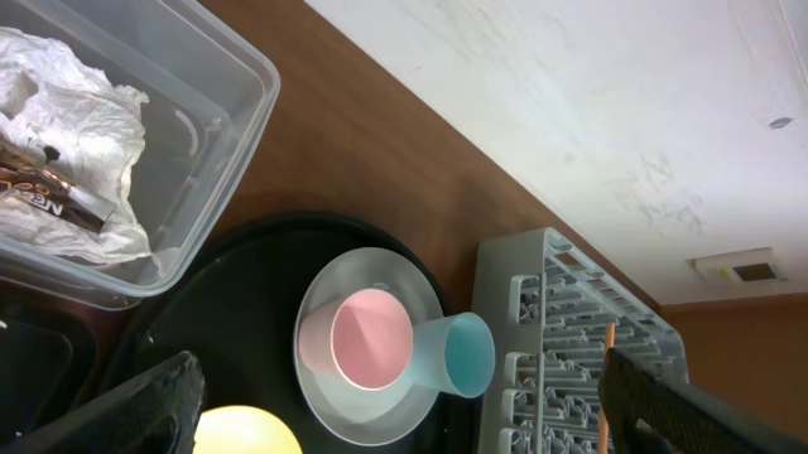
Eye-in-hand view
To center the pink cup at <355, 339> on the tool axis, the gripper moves 3.9cm to the left and 15.5cm down.
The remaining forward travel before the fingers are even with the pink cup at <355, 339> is 18.7cm.
